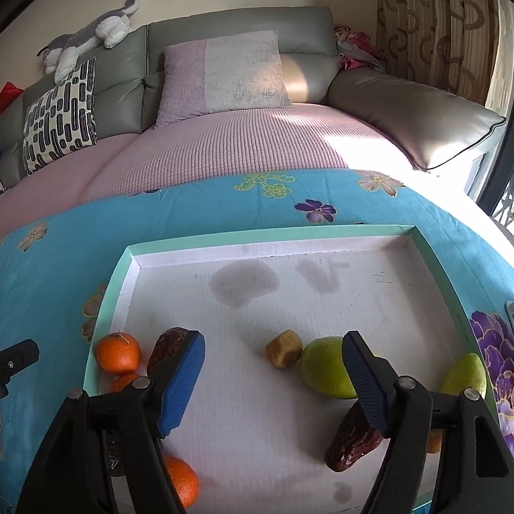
**Question:** The dark date or the small brown fruit at <282, 354>, which one's closer?
**Answer:** The closer one is the dark date.

**Question:** closest to cam between the dark wrinkled fruit at <165, 348> and the shallow mint-rimmed tray?
**Answer:** Going with the dark wrinkled fruit.

**Question:** Estimate the camera's range to the green fruit at <324, 372>. (in m) Roughly is fine.
**Answer:** About 0.13m.

